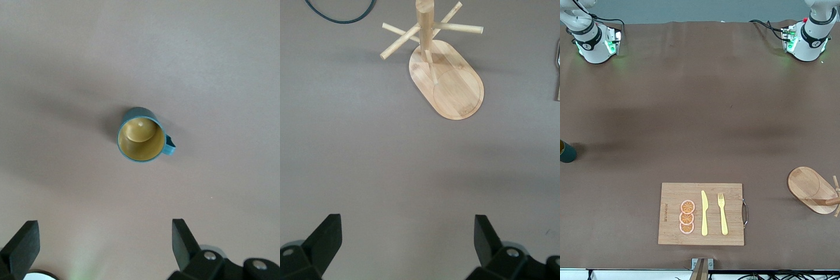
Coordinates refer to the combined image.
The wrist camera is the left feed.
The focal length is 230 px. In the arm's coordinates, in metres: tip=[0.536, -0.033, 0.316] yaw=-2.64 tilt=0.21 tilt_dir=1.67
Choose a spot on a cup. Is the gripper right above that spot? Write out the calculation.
Cup: pixel (141, 134)
Where the gripper would land: (126, 124)
Offset right in the picture ≈ 0.030 m
Offset up in the picture ≈ -0.020 m
Picture right, in the arm's axes = (cos(yaw), sin(yaw)) = (cos(-2.64), sin(-2.64)) = (-0.877, -0.481)
Picture up, in the arm's axes = (-sin(yaw), cos(yaw)) = (0.481, -0.877)
Move = offset right × picture right + offset up × picture up = 0.030 × (-0.877, -0.481) + (-0.020) × (0.481, -0.877) = (-0.036, 0.003) m
Goal = tip + move = (0.536, -0.033) + (-0.036, 0.003) = (0.500, -0.030) m
Length of the move = √((-0.036)² + 0.003²) = 0.036 m
Lined up (within 0.02 m)? 0.036 ≥ 0.02, so no
